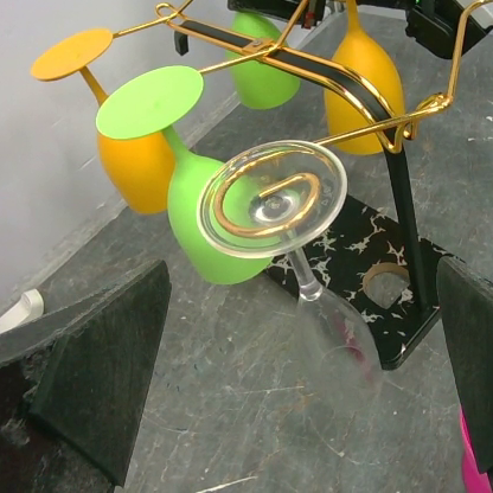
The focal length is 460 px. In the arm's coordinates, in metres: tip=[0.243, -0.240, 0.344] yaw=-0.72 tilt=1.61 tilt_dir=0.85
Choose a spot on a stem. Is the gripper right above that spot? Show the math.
Stem: pixel (309, 288)
Spot straight below the gripper: (399, 480)
Offset right in the picture ~ -0.022 m
Offset up in the picture ~ 0.057 m
Picture right, in the arm's axes = (cos(yaw), sin(yaw)) = (cos(-0.72), sin(-0.72)) = (0.752, -0.659)
Picture up, in the arm's axes = (-sin(yaw), cos(yaw)) = (0.659, 0.752)
Move = offset right * picture right + offset up * picture up = -0.022 * (0.752, -0.659) + 0.057 * (0.659, 0.752) = (0.021, 0.057) m
New position = tip + move = (0.243, -0.240) + (0.021, 0.057) = (0.264, -0.183) m
Distance to move = sqrt(0.021**2 + 0.057**2) = 0.061 m
Lined up (within 0.02 m)? 0.061 >= 0.02, so no
